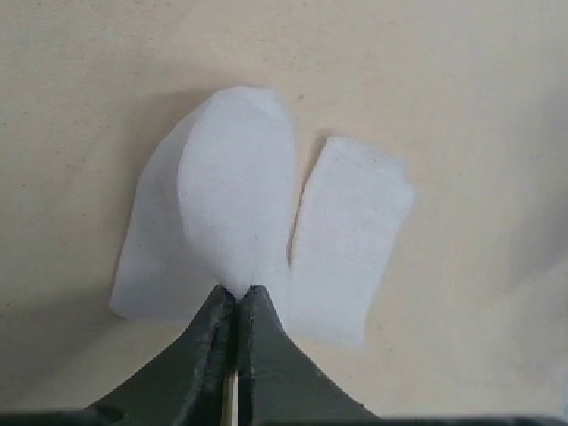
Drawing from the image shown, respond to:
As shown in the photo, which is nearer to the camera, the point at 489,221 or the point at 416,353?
the point at 416,353

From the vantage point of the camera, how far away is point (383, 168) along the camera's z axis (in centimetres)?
20.3

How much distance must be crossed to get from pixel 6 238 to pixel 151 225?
3.5 cm

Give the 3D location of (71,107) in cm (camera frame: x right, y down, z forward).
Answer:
(-4.9, -2.4, 13.0)

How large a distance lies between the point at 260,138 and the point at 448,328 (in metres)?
0.151

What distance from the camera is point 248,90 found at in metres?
0.153

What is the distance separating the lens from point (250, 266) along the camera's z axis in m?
0.153

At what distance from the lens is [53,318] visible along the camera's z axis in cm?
13.7

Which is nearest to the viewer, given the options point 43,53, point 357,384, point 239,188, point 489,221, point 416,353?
point 43,53

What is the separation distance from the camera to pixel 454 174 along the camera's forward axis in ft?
0.795

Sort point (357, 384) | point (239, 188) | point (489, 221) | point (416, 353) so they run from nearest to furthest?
point (239, 188) < point (357, 384) < point (416, 353) < point (489, 221)

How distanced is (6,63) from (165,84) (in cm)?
3.9

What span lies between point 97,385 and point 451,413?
0.620 ft

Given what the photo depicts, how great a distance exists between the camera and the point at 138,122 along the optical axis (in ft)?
0.467

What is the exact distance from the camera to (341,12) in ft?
0.599

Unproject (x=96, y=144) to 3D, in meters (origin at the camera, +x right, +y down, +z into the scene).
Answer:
(-0.045, -0.016, 0.136)

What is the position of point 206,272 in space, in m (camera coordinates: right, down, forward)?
(-0.021, 0.016, 0.155)

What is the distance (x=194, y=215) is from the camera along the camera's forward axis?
0.466 ft

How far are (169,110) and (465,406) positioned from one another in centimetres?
21.9

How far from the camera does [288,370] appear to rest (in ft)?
0.294

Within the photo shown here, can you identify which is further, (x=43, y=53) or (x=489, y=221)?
(x=489, y=221)

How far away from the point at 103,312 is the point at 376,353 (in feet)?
0.393
